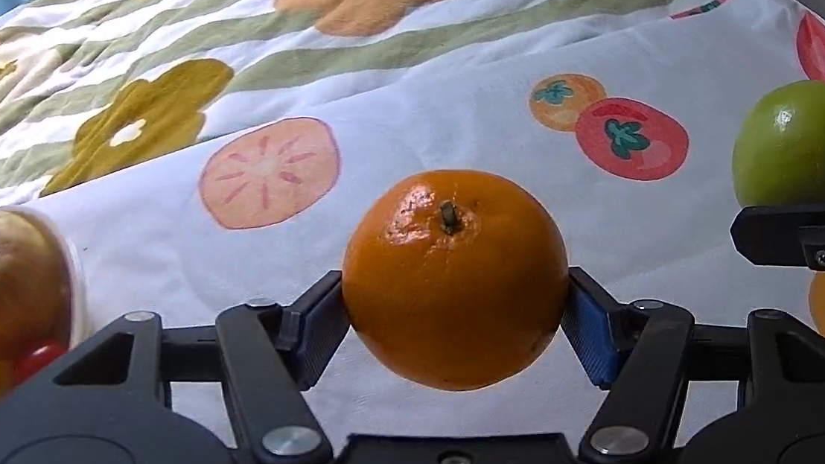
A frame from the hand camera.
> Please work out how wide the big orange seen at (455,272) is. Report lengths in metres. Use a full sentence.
Side to side, the width of the big orange seen at (455,272) is about 0.054 m.
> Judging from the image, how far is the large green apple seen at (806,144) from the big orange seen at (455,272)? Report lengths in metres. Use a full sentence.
The straight-line distance between the large green apple seen at (806,144) and the big orange seen at (455,272) is 0.111 m.
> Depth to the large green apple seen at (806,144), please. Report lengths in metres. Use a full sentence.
In camera coordinates, the large green apple seen at (806,144) has a depth of 0.142 m.
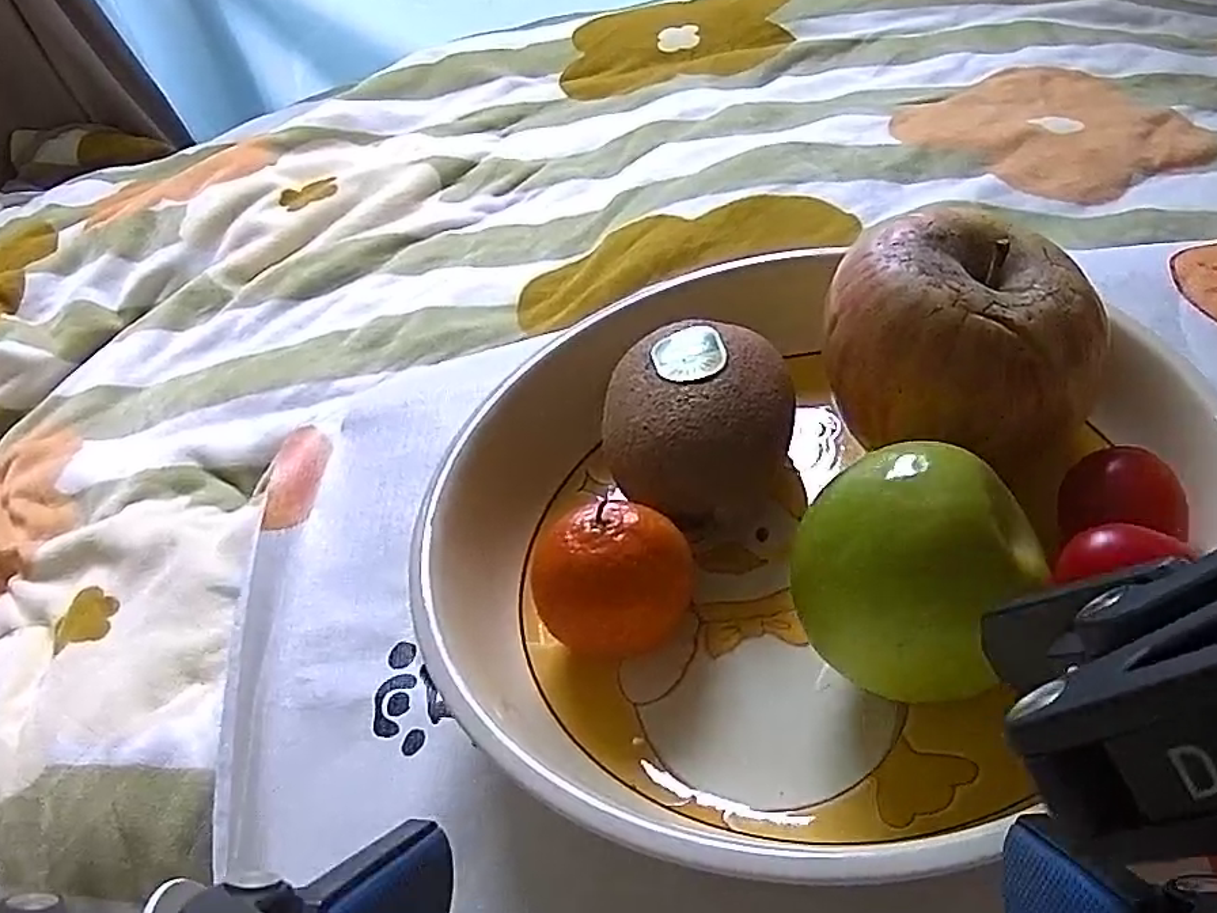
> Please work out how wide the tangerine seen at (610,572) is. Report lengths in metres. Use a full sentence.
Side to side, the width of the tangerine seen at (610,572) is about 0.037 m.
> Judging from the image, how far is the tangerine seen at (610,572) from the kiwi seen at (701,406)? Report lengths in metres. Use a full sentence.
The straight-line distance between the tangerine seen at (610,572) and the kiwi seen at (701,406) is 0.049 m.
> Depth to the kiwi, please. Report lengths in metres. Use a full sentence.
In camera coordinates, the kiwi has a depth of 0.242 m.
